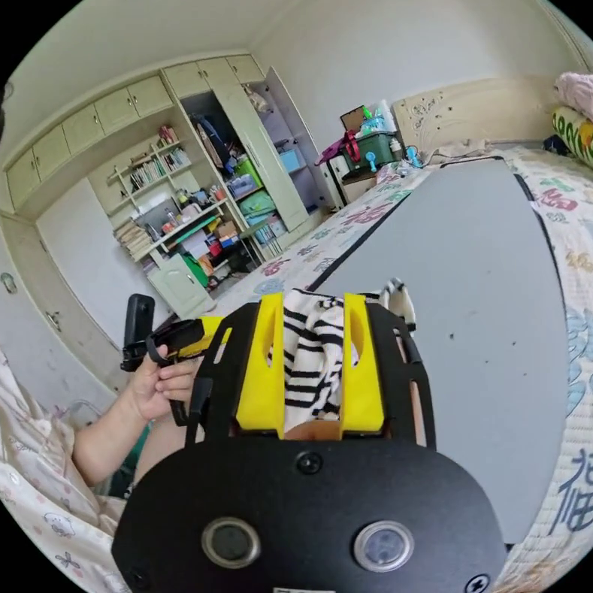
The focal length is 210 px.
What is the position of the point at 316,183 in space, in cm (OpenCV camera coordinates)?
(33.5, -201.0, 348.9)

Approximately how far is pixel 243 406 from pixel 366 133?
2.833m

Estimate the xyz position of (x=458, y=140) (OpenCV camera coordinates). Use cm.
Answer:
(167.9, -169.1, 147.2)

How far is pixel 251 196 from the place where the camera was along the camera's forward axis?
9.888ft

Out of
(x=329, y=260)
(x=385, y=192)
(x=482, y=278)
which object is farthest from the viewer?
(x=385, y=192)

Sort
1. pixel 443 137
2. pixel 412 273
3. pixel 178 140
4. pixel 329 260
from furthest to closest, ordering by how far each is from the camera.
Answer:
pixel 178 140 → pixel 443 137 → pixel 329 260 → pixel 412 273

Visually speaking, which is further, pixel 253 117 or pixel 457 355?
pixel 253 117

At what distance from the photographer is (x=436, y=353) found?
0.887ft

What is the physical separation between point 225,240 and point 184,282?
2.711 ft

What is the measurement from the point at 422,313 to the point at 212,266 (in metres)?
3.250

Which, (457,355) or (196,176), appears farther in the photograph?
(196,176)

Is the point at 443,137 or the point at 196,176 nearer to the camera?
the point at 443,137

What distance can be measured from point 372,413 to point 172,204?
3.608 metres

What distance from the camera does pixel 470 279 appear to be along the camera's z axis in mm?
334

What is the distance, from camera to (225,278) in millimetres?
3500

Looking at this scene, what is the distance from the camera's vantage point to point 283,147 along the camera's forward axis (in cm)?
324.8

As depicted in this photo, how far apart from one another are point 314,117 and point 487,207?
3.225 m

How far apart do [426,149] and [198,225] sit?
113.58 inches

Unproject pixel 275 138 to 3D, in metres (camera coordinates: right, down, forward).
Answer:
(-0.412, -2.730, 3.121)

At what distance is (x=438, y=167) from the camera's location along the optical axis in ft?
4.276

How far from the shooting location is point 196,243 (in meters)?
2.933

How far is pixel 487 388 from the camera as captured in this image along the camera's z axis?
188 millimetres

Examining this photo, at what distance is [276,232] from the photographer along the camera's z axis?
3.364 metres
